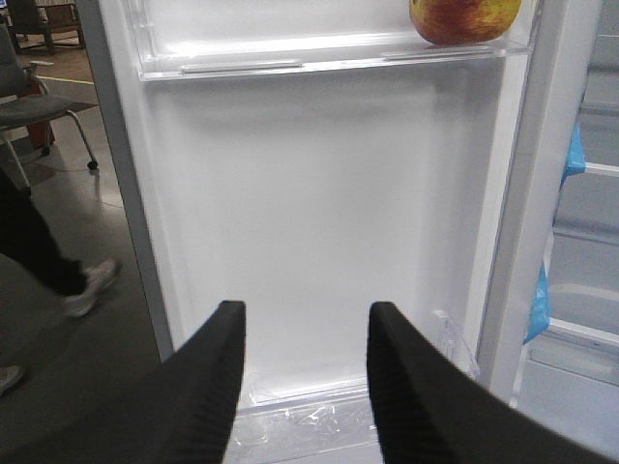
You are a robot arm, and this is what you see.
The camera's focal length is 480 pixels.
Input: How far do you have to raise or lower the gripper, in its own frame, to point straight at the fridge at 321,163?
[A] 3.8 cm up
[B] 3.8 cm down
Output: B
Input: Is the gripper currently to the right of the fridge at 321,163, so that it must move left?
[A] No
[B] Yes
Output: A
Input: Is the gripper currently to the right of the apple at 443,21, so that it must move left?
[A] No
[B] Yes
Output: A
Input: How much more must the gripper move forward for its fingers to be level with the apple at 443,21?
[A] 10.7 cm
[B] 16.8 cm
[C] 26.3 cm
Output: C
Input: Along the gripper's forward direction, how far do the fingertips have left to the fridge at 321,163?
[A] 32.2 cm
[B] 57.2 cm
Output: A
